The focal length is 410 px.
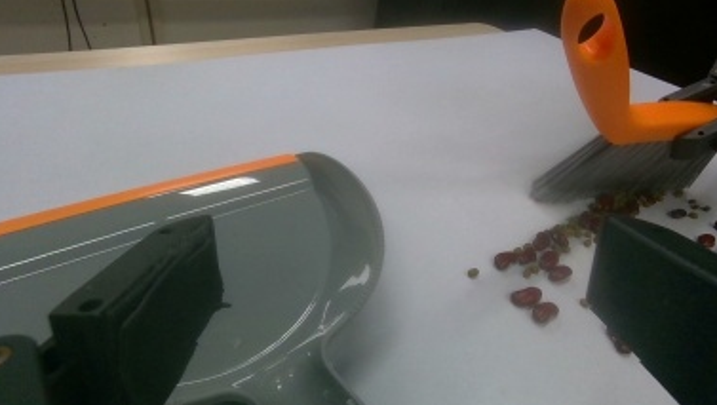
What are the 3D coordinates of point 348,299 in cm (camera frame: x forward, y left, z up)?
(19.2, 0.4, -4.5)

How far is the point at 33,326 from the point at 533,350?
209mm

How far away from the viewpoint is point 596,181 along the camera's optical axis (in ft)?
0.95

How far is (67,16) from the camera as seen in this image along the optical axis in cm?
114.6

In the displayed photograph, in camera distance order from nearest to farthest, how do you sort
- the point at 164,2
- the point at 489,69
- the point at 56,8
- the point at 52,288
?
the point at 52,288, the point at 489,69, the point at 56,8, the point at 164,2

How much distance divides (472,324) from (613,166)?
0.556 ft

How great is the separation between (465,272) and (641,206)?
169 mm

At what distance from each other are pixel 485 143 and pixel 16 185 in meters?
0.31

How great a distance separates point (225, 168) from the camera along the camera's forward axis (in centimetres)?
25.4

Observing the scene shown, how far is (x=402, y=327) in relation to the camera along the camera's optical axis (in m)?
0.19

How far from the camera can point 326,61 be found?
420 mm

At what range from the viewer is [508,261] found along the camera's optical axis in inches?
9.01

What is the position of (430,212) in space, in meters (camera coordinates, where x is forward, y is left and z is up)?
(0.255, -0.045, -0.006)

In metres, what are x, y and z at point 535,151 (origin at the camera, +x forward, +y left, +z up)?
(0.335, -0.144, 0.042)

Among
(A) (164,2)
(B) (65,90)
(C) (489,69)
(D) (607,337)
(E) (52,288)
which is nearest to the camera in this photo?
(E) (52,288)

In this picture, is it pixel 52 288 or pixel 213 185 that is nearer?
pixel 52 288

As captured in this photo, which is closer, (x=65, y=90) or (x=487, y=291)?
(x=487, y=291)

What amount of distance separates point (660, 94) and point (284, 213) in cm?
50.6

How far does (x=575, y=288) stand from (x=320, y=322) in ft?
0.46

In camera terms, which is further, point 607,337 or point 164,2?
point 164,2

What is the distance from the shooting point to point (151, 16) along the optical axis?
4.241 ft

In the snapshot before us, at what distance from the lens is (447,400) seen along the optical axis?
0.533ft

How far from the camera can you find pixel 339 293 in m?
0.20
